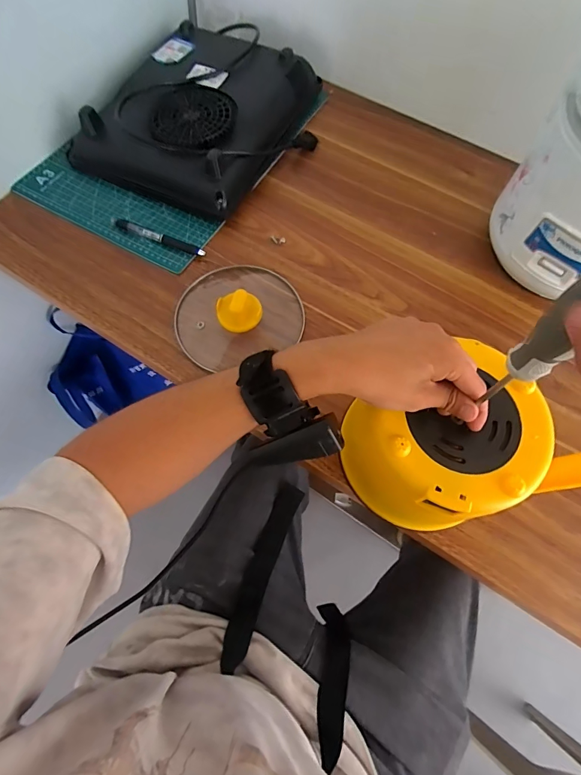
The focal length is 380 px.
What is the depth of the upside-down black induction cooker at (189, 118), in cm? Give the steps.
Opposite edges: (122, 188), (288, 47)
True span across the line of sight ≈ 34.1 cm
Span in the image = √((288 - 122)² + (188 - 47)²) = 218 px
Depth = focal length · true span / span in the image = 380 · 34.1 / 218 = 59.4 cm
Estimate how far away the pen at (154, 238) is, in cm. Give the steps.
Opposite edges: (113, 222), (205, 256)
True span across the line of sight ≈ 13.5 cm
Span in the image = √((205 - 113)² + (256 - 222)²) = 98 px
Depth = focal length · true span / span in the image = 380 · 13.5 / 98 = 52.3 cm
